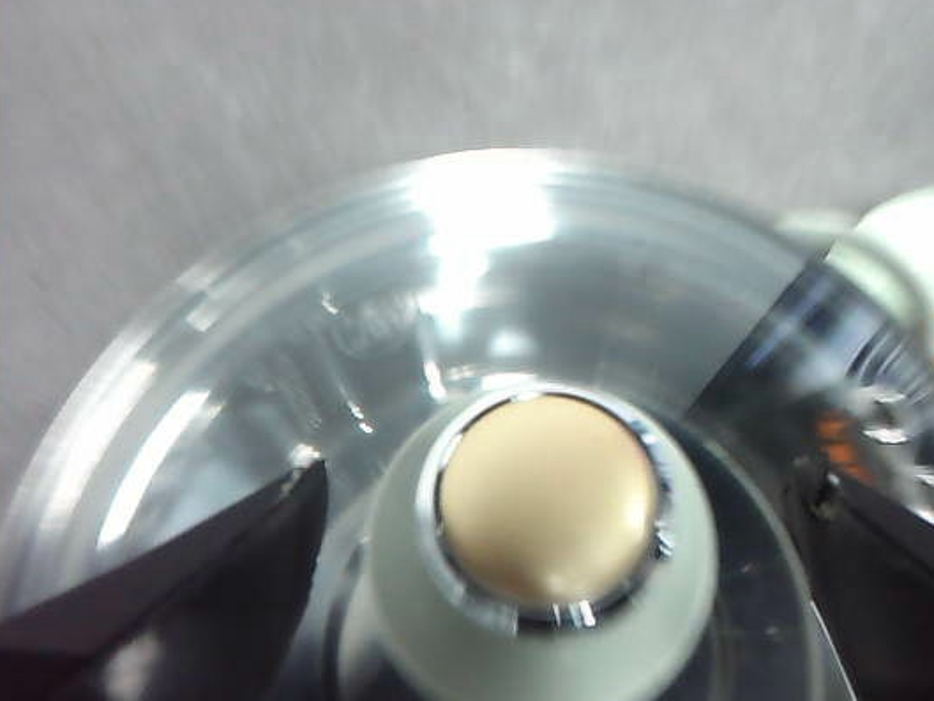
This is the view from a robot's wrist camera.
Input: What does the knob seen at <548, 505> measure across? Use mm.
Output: Something like 39 mm.
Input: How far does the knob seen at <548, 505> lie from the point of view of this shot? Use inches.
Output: 5.5 in or so.
